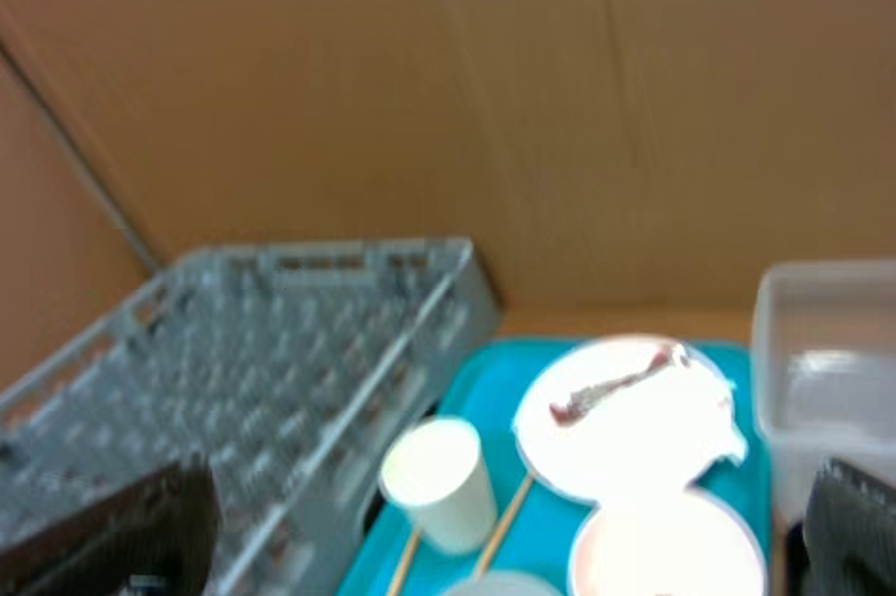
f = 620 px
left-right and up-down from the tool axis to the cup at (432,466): 2.4 inches left / 10.3 inches down
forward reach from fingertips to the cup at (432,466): 11.4 inches
